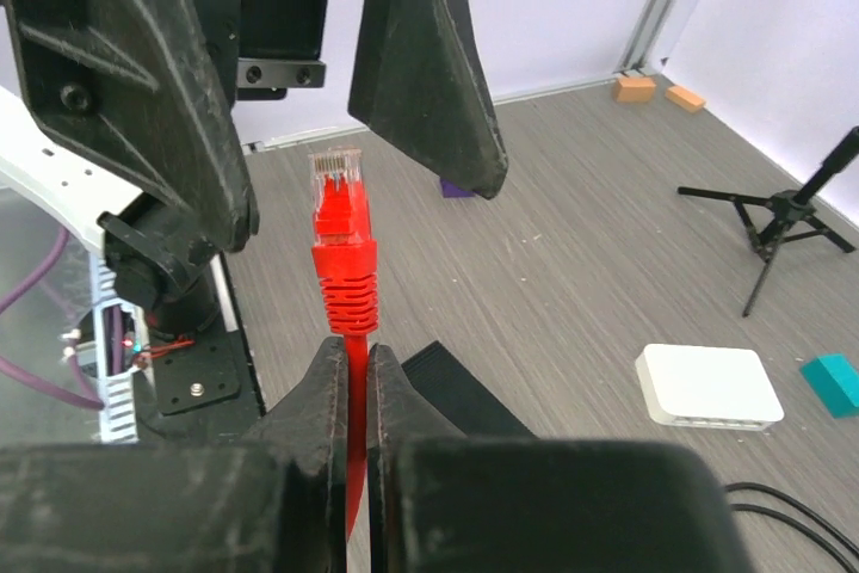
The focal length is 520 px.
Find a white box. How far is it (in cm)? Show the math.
Location: (705, 384)
Edge pixels: (641, 383), (773, 391)
Apparent size = sqrt((773 - 641)^2 + (391 - 383)^2) = 132 px
Actual size: about 10.9 cm
Distance = focal length * actual size / apparent size = 520 * 10.9 / 132 = 42.9 cm
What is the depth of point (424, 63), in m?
0.16
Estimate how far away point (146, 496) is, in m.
0.03
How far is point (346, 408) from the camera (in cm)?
9.4
